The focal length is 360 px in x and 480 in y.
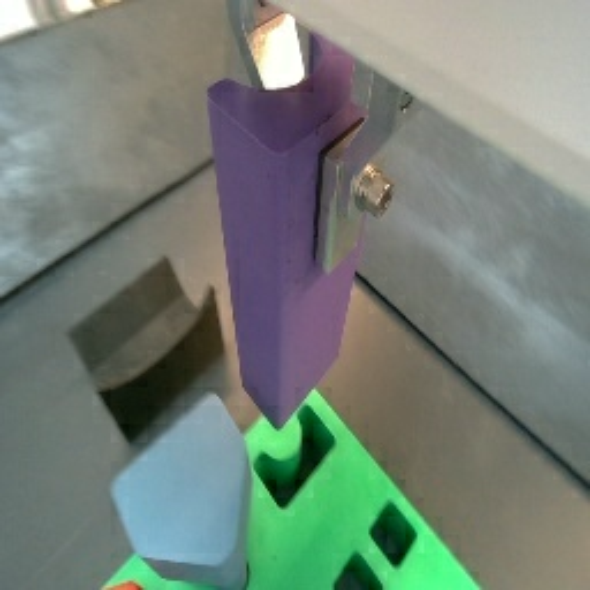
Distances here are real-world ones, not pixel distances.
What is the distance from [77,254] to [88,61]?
0.651ft

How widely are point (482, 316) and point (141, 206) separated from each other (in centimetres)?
45.0

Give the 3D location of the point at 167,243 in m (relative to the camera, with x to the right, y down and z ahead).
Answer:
(-0.162, -0.055, 0.483)

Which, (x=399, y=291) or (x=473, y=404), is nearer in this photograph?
(x=473, y=404)

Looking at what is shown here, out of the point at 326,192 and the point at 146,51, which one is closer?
the point at 326,192

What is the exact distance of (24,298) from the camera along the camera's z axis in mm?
437

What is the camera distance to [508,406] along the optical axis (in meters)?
0.356

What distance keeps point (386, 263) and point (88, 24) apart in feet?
1.522

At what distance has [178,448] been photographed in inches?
7.47

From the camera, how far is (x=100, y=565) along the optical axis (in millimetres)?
297

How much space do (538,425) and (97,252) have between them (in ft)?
1.730

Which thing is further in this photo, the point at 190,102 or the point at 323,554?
the point at 190,102

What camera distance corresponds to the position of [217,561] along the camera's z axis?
6.47 inches

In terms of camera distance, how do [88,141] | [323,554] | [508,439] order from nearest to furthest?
1. [323,554]
2. [508,439]
3. [88,141]

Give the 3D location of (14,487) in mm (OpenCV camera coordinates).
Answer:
(-250, 131, 328)

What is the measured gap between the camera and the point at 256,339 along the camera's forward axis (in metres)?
0.195

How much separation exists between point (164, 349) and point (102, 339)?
98mm

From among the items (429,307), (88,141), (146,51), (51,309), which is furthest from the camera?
(146,51)

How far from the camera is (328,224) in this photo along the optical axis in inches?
5.98

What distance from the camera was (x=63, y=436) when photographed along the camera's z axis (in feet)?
1.152

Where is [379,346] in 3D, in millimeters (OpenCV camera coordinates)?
(101, 41, 402)

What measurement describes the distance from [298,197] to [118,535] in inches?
11.40

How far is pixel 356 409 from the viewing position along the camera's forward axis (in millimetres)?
365
